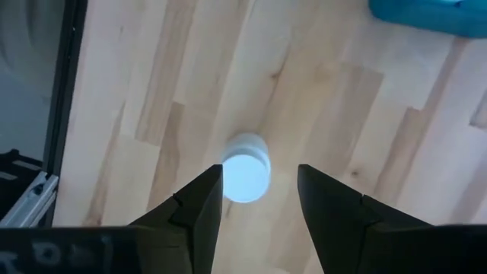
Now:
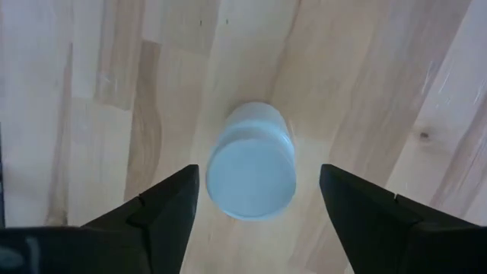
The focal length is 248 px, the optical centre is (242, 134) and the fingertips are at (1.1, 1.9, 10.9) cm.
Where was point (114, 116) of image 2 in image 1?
[147, 149]
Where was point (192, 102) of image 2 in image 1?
[202, 142]
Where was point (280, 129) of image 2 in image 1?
[264, 153]
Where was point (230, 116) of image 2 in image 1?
[231, 141]
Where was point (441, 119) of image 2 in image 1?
[365, 164]
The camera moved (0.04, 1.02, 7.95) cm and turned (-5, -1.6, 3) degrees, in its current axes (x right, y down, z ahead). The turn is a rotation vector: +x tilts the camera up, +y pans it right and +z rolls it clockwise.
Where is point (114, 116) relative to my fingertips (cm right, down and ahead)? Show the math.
Match in image 1: (147, 149)
Lens distortion: small
With the camera's turn undone = (147, 149) rotated by (5, 1.6, -3) degrees = (155, 132)
Shift in x = 155 - 114 = 41 px
Pixels from centre = 155 - 242 = -87 px
Depth = (focal length · move right - pixels from centre · move ahead) / shift = (248 · 0.04 - (-87) · 7.95) / 41 = (9.92 - (-691.65)) / 41 = 701.57 / 41 = 17.1 cm
Right of the camera = (x - centre x) · depth / focal length = (114 - 242) · 17.1 / 248 = -8.8 cm
Down from the camera = (y - centre y) · depth / focal length = (116 - 134) · 17.1 / 248 = -1.2 cm
Offset = (right, down, depth) - fingertips = (-8.8, -1.2, 17.1) - (1.1, 1.9, 10.9) = (-9.9, -3.1, 6.2) cm
Between the fingers? no
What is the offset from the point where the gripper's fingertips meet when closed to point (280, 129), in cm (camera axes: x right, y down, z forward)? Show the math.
Match in image 1: (264, 153)
Lens distortion: small
With the camera's turn undone = (264, 153) rotated by (5, 1.6, -3) degrees = (271, 130)
Shift in x = 271 - 280 = -9 px, too small to triangulate
Depth ≈ 11.6 cm
Right of the camera = (x - centre x) · depth / focal length = (280 - 242) · 11.6 / 248 = 1.8 cm
Down from the camera = (y - centre y) · depth / focal length = (129 - 134) · 11.6 / 248 = -0.2 cm
Offset = (right, down, depth) - fingertips = (1.8, -0.2, 11.6) - (1.1, 1.9, 10.9) = (0.7, -2.1, 0.7) cm
Between the fingers? maybe
